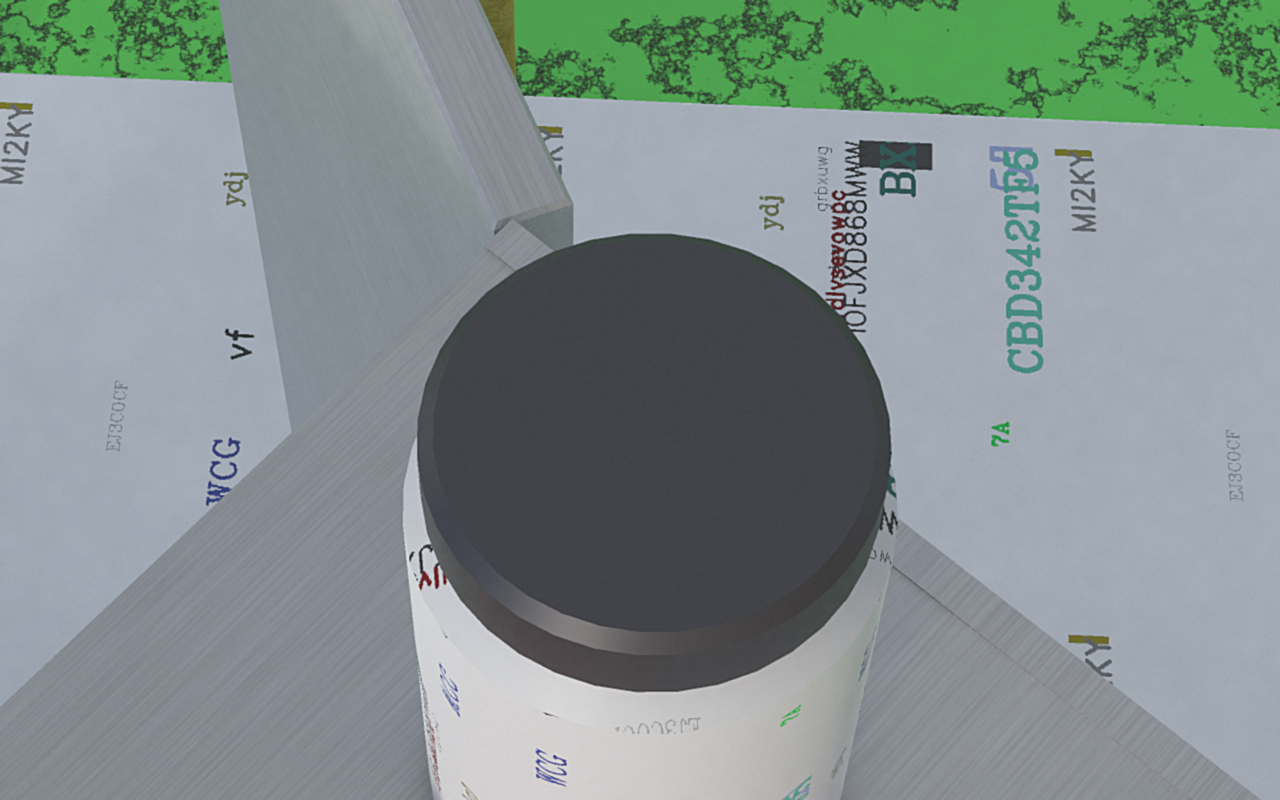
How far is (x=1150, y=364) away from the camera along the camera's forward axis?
119.5cm

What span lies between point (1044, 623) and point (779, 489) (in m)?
0.794

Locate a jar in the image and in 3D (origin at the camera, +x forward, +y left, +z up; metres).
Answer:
(647, 531), at (0.360, -0.001, -0.015)

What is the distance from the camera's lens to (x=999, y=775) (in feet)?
1.523

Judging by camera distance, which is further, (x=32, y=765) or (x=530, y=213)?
(x=530, y=213)

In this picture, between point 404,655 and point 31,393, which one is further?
point 31,393

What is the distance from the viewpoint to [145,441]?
117.0 cm

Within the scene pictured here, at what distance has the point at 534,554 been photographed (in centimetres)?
35.8

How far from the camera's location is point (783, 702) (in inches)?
14.68

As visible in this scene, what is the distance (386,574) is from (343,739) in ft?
0.091

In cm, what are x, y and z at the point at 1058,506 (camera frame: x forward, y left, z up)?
(116.6, -15.7, -4.0)

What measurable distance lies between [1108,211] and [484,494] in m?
0.893

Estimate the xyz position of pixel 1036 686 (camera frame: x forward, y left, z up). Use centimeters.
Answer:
(47.1, -6.0, -4.4)

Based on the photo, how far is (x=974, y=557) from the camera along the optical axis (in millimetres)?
1155

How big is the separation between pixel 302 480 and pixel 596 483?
131 mm

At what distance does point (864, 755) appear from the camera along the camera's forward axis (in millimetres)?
465

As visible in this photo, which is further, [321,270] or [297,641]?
[321,270]

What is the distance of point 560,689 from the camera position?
0.370 metres
